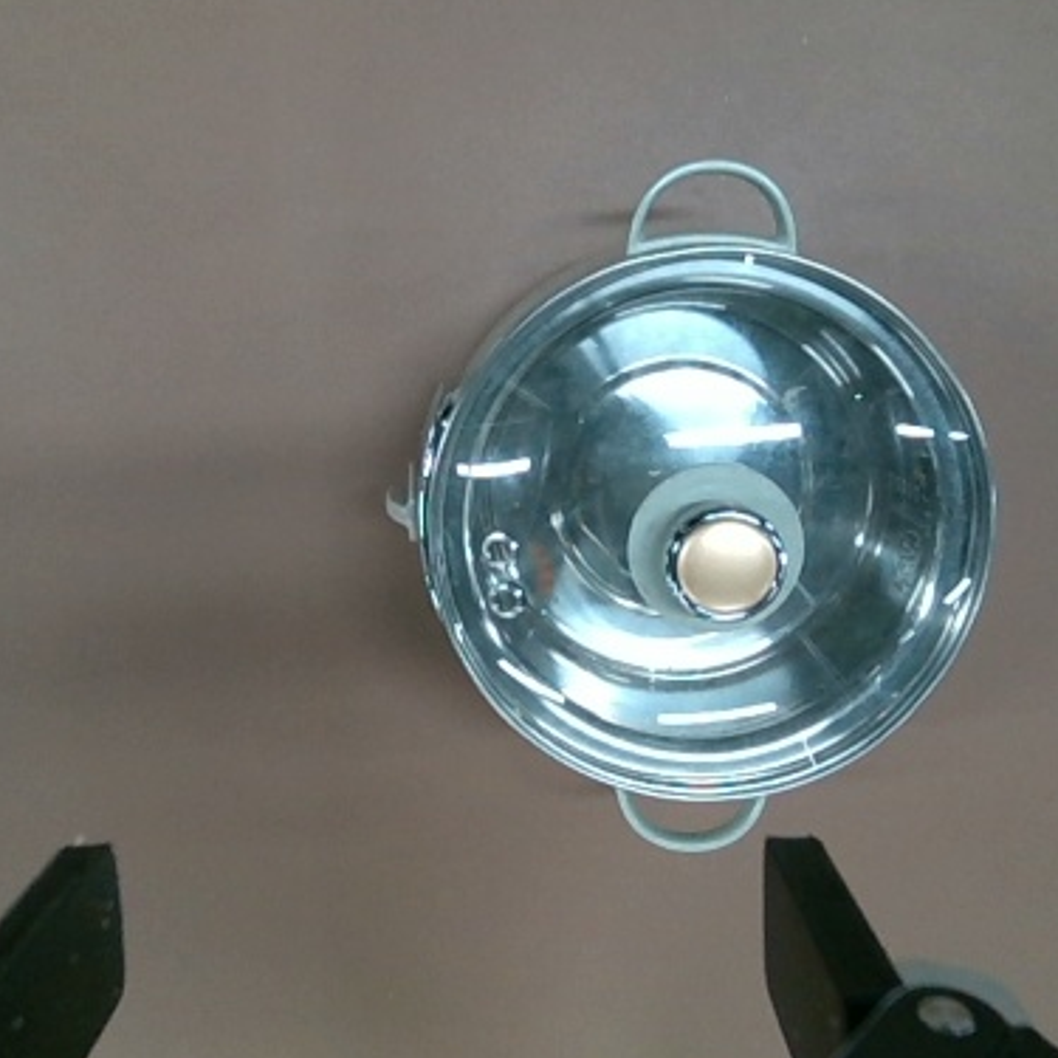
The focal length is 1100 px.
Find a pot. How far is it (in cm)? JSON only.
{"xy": [698, 506], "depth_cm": 42.0}
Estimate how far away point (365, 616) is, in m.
0.610
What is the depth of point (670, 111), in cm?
56.4
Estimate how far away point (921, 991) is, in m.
0.116
